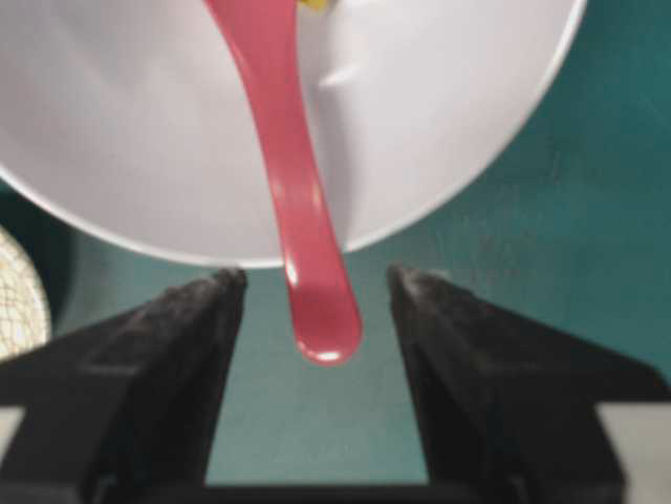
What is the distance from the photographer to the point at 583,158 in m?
0.242

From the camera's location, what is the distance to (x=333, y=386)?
0.270 metres

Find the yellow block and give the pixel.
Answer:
(314, 5)

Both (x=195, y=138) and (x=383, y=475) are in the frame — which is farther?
(x=383, y=475)

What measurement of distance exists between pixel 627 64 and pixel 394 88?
93mm

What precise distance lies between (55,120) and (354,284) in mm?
120

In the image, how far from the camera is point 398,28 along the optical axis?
0.194m

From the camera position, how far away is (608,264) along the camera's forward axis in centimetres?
26.1

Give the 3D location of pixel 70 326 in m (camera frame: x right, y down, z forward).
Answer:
(-0.094, 0.023, 0.246)

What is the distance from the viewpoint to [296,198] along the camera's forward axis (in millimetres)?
179

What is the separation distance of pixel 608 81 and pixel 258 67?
12.4 centimetres

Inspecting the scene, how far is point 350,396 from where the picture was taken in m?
0.272

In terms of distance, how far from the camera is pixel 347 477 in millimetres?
289

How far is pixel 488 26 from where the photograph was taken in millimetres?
175

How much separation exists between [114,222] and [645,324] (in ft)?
0.699

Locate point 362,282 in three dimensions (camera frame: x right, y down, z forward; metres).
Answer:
(0.011, 0.008, 0.252)

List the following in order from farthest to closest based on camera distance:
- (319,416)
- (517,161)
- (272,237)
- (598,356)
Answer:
(319,416) > (517,161) > (272,237) > (598,356)

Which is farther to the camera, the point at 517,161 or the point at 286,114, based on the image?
the point at 517,161
